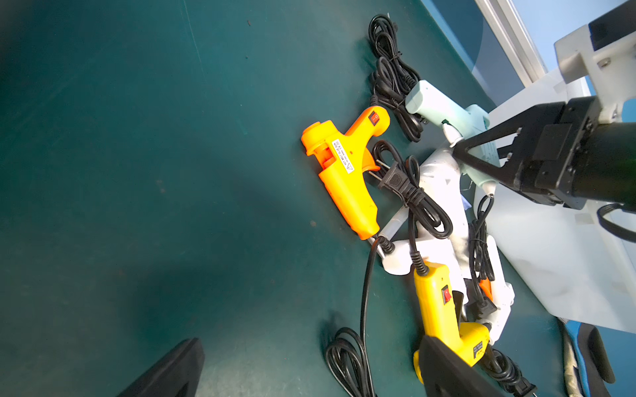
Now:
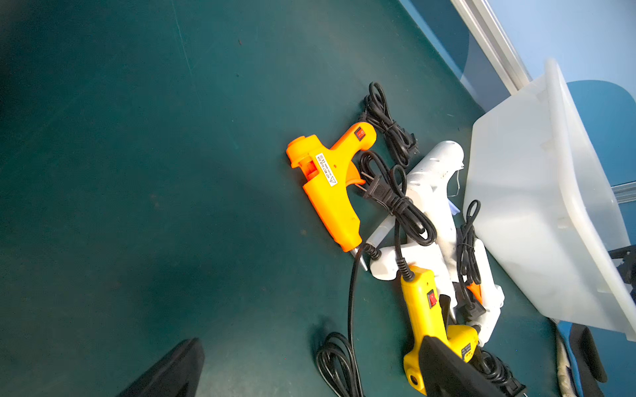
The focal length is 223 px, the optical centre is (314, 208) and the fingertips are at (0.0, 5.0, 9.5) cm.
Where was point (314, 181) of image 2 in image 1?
[330, 169]
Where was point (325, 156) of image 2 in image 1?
[341, 142]
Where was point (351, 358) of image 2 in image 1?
[363, 355]
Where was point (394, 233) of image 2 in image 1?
[407, 226]
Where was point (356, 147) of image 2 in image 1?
[370, 132]
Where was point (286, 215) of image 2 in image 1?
[298, 205]
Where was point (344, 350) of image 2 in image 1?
[355, 346]
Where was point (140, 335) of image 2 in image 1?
[143, 328]
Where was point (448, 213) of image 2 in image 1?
[460, 208]
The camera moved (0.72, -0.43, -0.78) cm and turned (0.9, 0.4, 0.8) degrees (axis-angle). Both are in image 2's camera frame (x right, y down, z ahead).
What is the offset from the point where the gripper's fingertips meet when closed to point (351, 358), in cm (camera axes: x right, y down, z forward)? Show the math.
Same point in image 1: (363, 355)
Lens distortion: small
Without the rotation = (363, 355) rotated by (-0.9, -0.4, -0.8) degrees = (364, 359)
Parallax in x = 364 - 351 = 13 px
Pixels from centre = 364 - 314 = 50 px
Depth = (focal length * move right - pixels from centre * move ahead) / parallax = (223 * 0.72 - 50 * (-0.78)) / 13 = (160.56 - (-39)) / 13 = 199.56 / 13 = 15.4 cm
Right of the camera ~ 2.6 cm
Down from the camera ~ 9.7 cm
From the fingertips = (right, down, depth) - fingertips = (2.6, 9.7, 15.4) - (0.0, 5.0, 9.5) = (2.6, 4.7, 5.9) cm
Between the fingers? no
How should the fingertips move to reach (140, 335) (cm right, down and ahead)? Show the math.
Same point in image 1: (143, 328)
Lens distortion: small
Without the rotation = (143, 328) rotated by (-0.9, -0.4, -0.8) degrees = (141, 336)
Parallax in x = 141 - 140 = 1 px, too small to triangulate
Depth by eye ~ 11.9 cm
Right of the camera ~ -9.3 cm
Down from the camera ~ 6.4 cm
From the fingertips = (right, down, depth) - fingertips = (-9.3, 6.4, 11.9) - (0.0, 5.0, 9.5) = (-9.3, 1.4, 2.4) cm
Between the fingers? no
